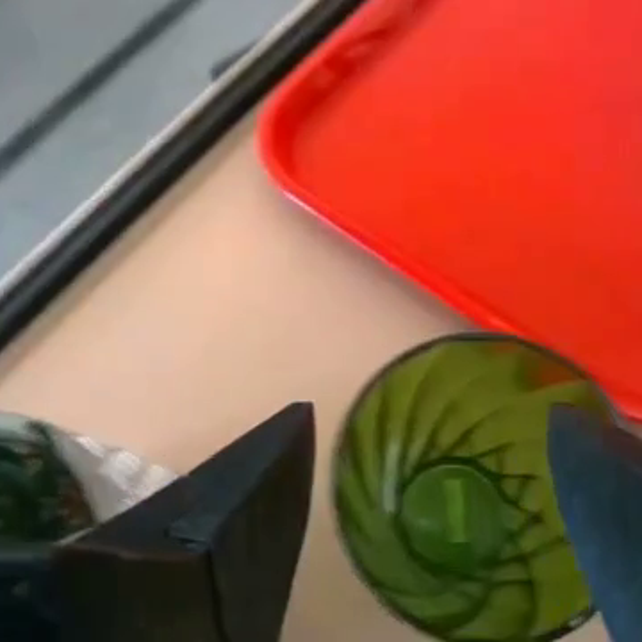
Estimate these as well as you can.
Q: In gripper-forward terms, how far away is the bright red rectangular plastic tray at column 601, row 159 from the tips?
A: 31.1 centimetres
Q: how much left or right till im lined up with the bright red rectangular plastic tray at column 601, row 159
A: right by 14.0 centimetres
